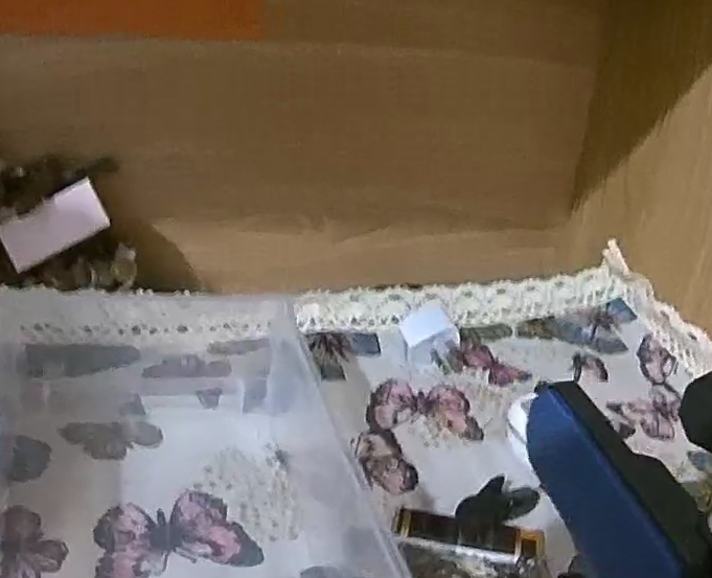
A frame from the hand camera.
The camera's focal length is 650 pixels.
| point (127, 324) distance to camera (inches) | 15 |
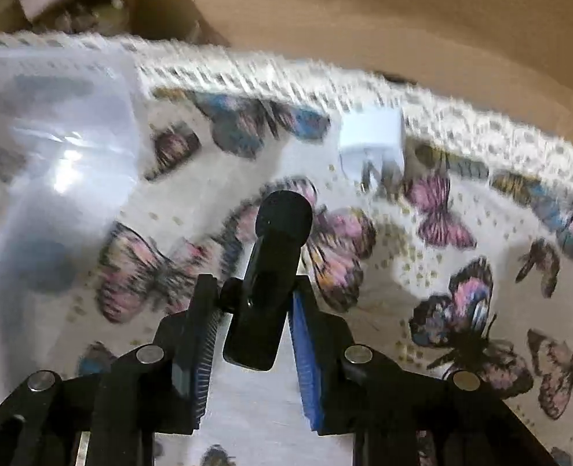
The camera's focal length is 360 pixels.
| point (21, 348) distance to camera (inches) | 5 |
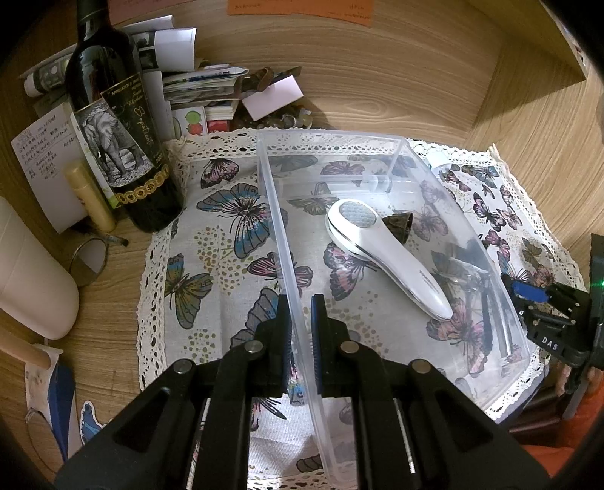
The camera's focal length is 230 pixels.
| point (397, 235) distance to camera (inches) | 8 |
